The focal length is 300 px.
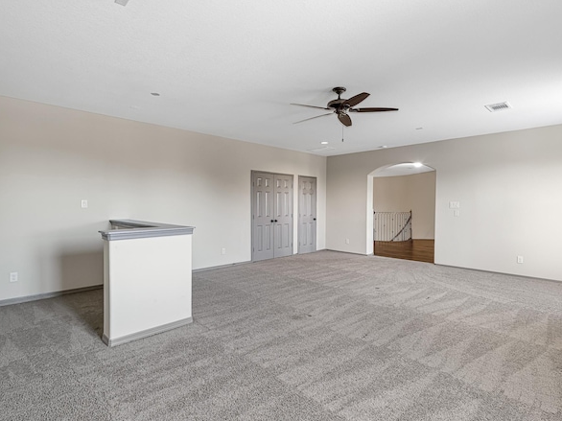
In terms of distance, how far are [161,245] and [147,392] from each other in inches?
57.9

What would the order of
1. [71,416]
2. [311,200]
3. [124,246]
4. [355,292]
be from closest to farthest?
1. [71,416]
2. [124,246]
3. [355,292]
4. [311,200]

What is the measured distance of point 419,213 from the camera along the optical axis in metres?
12.1

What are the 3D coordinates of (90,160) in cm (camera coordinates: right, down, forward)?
(-297, -78, 478)

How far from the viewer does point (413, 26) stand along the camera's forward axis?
2323 millimetres

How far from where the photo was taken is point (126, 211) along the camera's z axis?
5157mm

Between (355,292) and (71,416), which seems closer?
(71,416)

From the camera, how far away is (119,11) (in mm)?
2239

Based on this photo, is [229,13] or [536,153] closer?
[229,13]

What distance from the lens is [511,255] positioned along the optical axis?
18.2ft

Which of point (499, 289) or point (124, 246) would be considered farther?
point (499, 289)

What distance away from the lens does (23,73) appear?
334 centimetres

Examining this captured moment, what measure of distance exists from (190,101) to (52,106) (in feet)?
6.84

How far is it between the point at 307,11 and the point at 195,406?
2.88 m

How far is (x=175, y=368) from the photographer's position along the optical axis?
253cm

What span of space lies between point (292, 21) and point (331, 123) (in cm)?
289

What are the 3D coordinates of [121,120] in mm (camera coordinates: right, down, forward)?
(-2646, -1496, 5081)

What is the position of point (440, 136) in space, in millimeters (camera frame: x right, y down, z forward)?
(3266, -1507, 6068)

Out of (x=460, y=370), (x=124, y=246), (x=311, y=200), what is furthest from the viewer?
(x=311, y=200)

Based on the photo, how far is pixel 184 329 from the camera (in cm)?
332

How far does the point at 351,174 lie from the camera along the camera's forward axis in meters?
8.15

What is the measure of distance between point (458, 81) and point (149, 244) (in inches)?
151

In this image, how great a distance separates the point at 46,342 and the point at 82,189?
2480 mm
